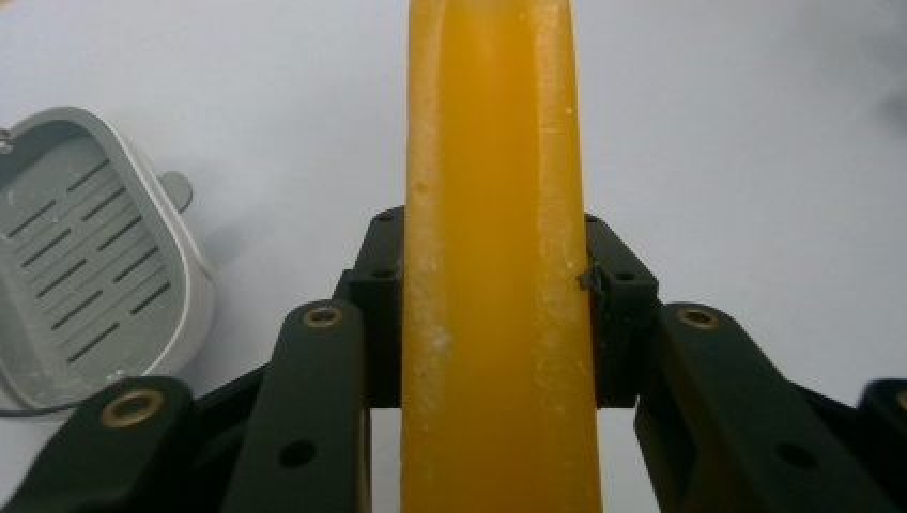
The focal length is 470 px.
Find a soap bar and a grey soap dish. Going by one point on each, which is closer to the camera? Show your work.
Soap bar: at (499, 443), depth ≈ 7.4 cm
Grey soap dish: at (105, 274), depth ≈ 18.8 cm
Comparison: 7.4 < 18.8
Closer to the camera: soap bar
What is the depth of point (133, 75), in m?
0.261
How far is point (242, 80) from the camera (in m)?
0.266
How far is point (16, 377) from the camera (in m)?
0.176
